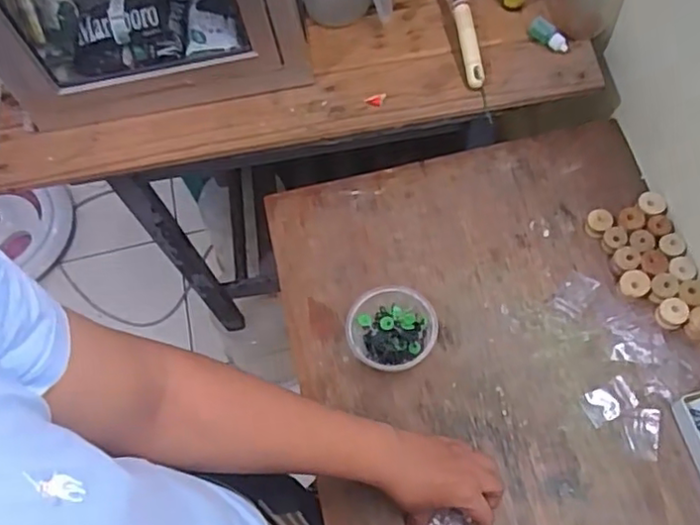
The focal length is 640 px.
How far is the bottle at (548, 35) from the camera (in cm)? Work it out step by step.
Edges: (529, 24), (569, 49)
True size ≈ 6.0 cm
Apparent size = √((569 - 529)² + (49 - 24)²) = 47 px
Distance = focal length × true size / apparent size = 640 × 6.0 / 47 = 81.7 cm
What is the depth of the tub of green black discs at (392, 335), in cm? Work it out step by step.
Edges: (345, 330), (438, 330)
True size ≈ 10.9 cm
Apparent size = 438 - 345 = 93 px
Distance = focal length × true size / apparent size = 640 × 10.9 / 93 = 75.0 cm
